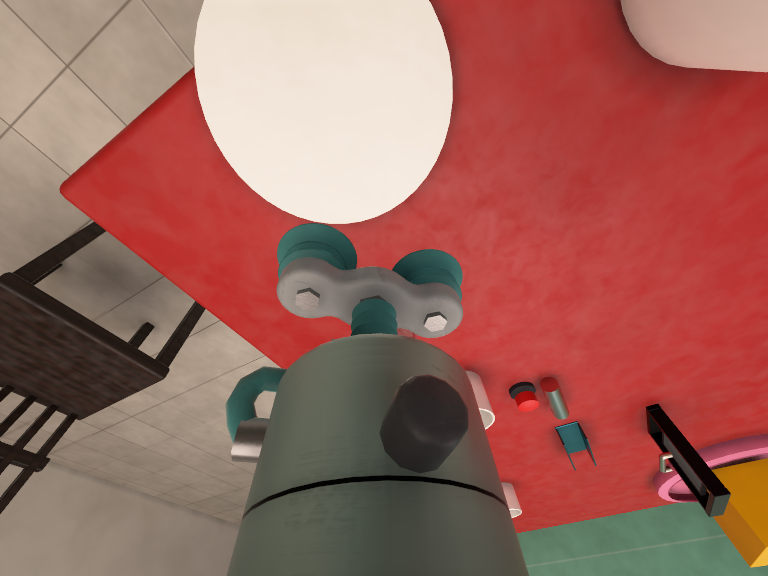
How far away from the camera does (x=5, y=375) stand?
101.8 cm

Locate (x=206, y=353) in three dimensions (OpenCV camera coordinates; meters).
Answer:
(-0.982, 0.363, 1.708)

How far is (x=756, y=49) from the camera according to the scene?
0.738ft

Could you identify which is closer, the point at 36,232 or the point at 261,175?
the point at 261,175

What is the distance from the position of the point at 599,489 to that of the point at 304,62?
58.60 inches

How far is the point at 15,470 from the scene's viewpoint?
223.1 centimetres

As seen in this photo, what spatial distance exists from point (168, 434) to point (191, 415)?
0.348m

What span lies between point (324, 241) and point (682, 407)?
1056mm

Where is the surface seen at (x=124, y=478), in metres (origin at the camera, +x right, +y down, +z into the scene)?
(-2.217, 1.628, 2.636)

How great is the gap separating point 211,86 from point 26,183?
54.57 inches

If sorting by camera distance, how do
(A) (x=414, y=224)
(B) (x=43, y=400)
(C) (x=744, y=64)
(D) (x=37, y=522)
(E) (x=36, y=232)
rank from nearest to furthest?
(C) (x=744, y=64), (A) (x=414, y=224), (B) (x=43, y=400), (E) (x=36, y=232), (D) (x=37, y=522)

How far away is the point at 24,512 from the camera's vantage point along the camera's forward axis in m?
2.188

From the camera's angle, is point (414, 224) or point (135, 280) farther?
point (135, 280)

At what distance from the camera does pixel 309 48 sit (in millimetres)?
300

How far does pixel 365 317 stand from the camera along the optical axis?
4.00 inches

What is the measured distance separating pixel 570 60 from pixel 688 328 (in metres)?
0.567

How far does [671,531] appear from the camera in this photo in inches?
79.65

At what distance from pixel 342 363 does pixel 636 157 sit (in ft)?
1.637

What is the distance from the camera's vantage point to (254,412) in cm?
7.2

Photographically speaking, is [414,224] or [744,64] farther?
[414,224]

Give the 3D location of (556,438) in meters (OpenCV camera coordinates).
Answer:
(0.474, 0.414, 0.848)

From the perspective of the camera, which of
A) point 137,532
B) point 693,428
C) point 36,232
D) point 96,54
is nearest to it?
point 693,428

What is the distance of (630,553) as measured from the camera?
204.7cm
